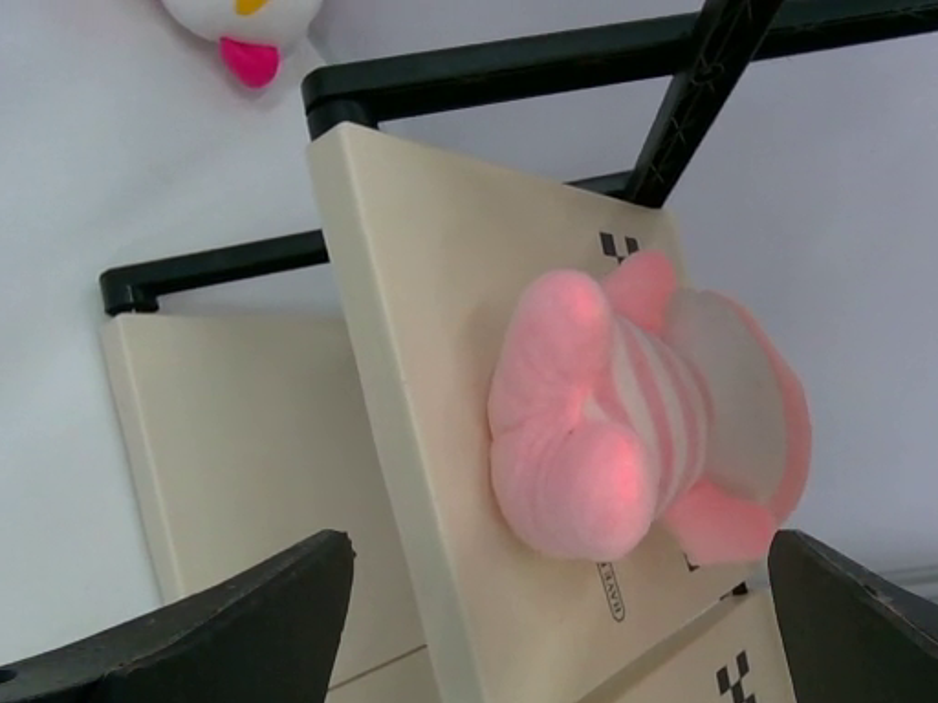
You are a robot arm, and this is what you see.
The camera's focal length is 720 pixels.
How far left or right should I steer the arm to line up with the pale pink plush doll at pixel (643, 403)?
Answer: Right: 2.7 centimetres
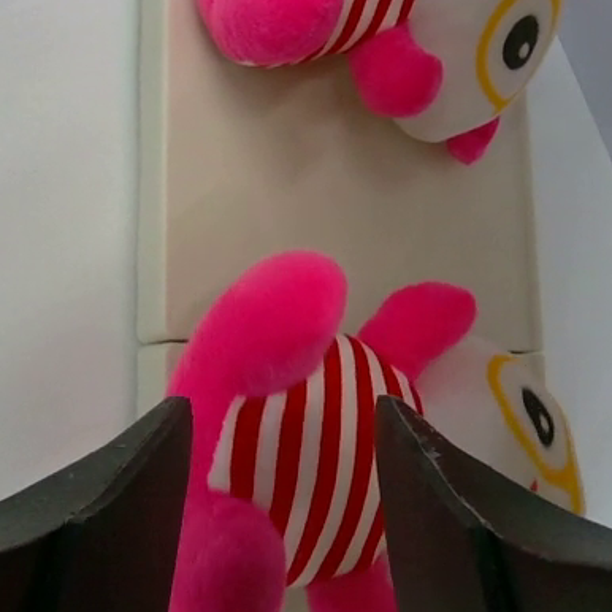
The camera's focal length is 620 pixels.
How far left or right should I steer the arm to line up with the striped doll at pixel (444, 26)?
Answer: Right: 6.4 centimetres
